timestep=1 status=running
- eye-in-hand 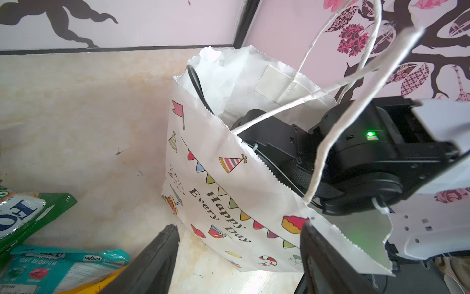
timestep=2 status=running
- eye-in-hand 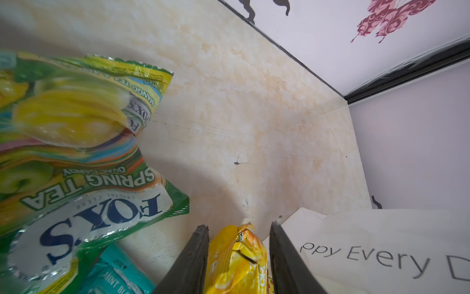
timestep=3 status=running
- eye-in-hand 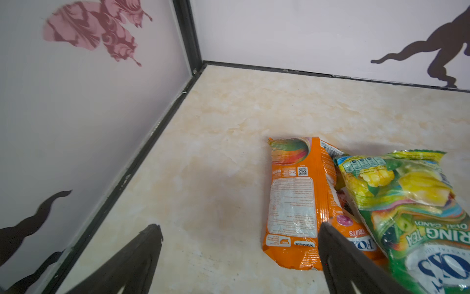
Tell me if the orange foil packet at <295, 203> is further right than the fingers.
yes
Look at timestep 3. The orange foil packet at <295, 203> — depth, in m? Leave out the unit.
0.195
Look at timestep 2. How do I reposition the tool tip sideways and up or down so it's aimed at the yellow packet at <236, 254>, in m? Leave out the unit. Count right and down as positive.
0.001, 0.056
